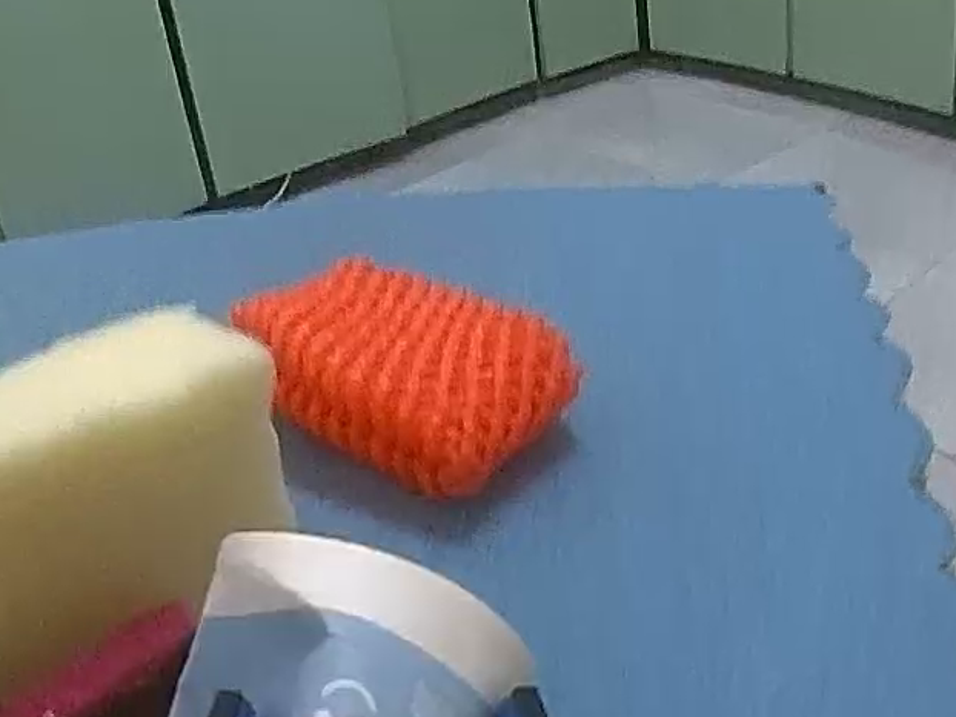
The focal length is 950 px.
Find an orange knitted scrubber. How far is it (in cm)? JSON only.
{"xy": [408, 378], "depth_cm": 26.8}
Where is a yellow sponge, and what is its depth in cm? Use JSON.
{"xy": [85, 485], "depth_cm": 18.6}
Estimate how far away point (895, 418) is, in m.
0.268
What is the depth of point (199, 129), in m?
1.683
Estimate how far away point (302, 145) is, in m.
1.827
